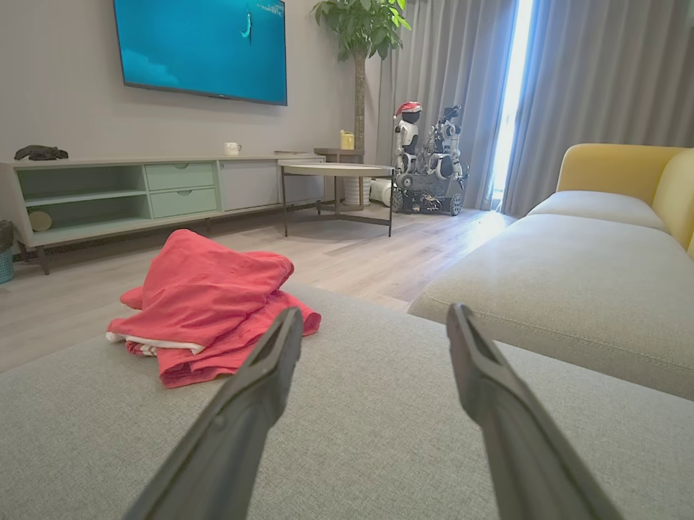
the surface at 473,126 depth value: 359.7 centimetres
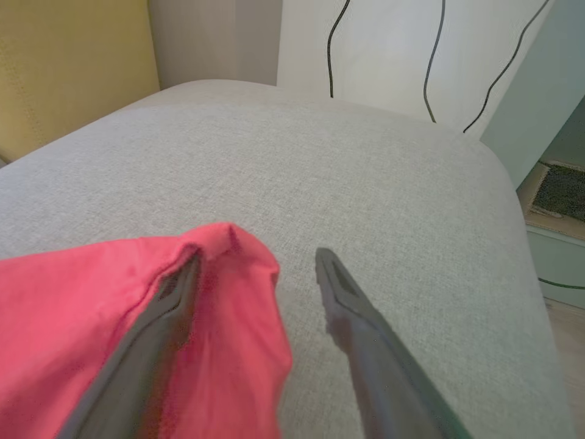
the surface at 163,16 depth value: 52.7 centimetres
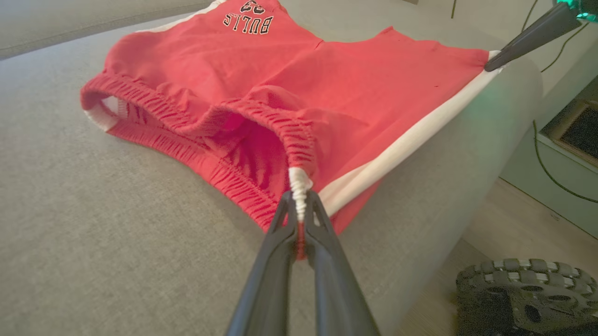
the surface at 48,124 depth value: 16.8 centimetres
